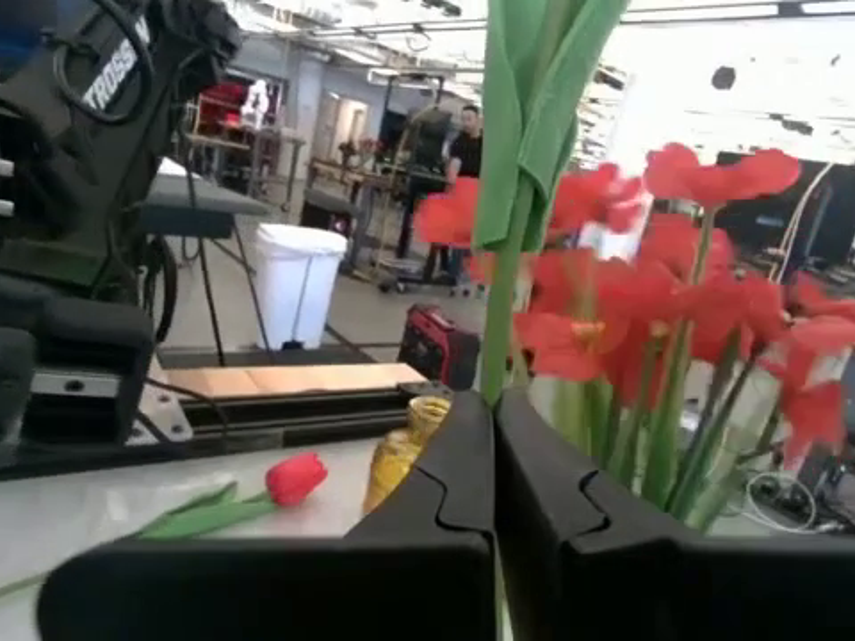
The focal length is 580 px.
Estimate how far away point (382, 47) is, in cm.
455.3
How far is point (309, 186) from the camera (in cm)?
465.4
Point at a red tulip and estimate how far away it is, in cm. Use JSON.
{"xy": [294, 478], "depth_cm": 43.2}
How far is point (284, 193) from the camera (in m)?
4.633
